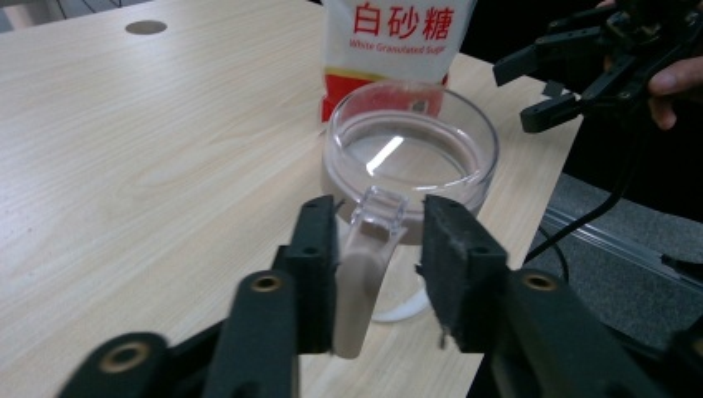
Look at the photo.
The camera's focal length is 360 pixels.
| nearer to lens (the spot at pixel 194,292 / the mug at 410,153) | The mug at 410,153 |
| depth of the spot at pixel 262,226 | 0.253 metres |
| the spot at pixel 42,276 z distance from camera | 0.210 metres |
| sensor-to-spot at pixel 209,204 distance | 0.262 metres |
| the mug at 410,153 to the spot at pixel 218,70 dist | 0.307 metres |
